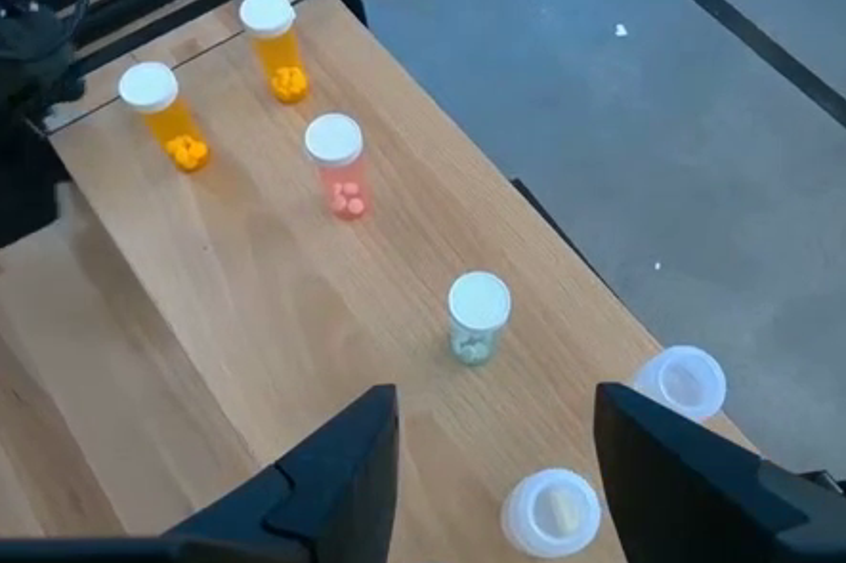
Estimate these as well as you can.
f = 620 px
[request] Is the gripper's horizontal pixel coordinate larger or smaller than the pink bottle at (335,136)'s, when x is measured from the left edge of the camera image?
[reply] larger
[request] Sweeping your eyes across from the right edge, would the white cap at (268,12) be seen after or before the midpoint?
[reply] after
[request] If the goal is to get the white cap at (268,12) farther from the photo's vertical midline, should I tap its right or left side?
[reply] right
